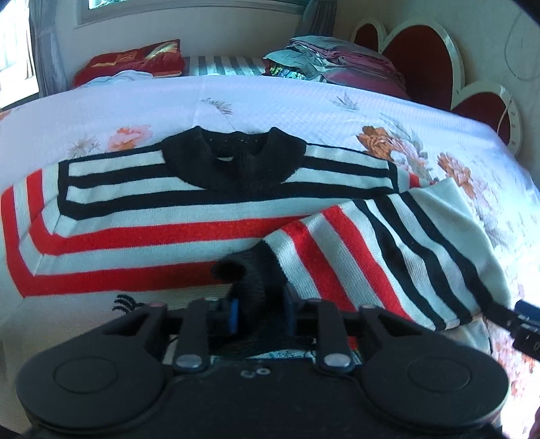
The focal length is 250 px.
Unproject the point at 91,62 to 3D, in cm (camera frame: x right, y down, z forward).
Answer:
(-105.2, -101.2, 99.2)

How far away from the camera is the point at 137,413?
38mm

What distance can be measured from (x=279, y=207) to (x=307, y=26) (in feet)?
5.806

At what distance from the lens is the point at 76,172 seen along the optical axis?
0.201m

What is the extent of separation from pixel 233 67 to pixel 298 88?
1.123 m

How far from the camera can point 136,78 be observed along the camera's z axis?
26.79 inches

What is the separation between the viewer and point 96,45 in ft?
3.406

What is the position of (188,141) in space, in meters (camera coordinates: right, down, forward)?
(-0.081, -0.094, 0.249)

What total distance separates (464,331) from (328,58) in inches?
40.34

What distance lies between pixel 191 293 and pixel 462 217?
0.270 metres

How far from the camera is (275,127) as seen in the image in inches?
12.13

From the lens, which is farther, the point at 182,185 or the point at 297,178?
the point at 297,178

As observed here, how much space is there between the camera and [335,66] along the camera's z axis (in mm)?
796

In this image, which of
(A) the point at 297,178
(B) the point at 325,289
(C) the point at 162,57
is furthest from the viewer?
(C) the point at 162,57

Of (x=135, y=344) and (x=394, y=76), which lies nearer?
(x=135, y=344)

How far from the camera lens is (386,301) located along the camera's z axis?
15.8cm

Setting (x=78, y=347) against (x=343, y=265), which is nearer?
(x=78, y=347)

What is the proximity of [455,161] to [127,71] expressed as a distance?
107.3 cm

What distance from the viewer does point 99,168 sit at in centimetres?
21.3

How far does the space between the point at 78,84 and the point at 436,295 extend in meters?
1.528

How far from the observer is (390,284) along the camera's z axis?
16.8 cm

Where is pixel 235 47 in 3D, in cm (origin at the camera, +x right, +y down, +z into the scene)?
(-19.6, -124.2, 138.2)

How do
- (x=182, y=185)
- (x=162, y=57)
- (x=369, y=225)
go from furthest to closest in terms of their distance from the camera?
(x=162, y=57), (x=182, y=185), (x=369, y=225)
